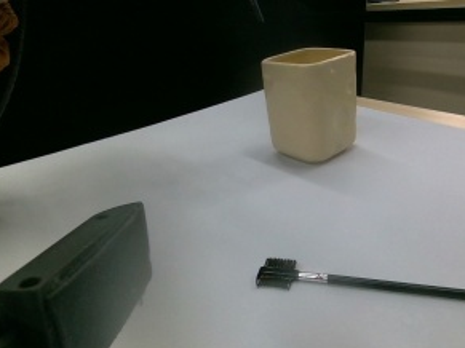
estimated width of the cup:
10 centimetres
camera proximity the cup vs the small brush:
The small brush
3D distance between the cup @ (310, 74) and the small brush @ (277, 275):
20 centimetres
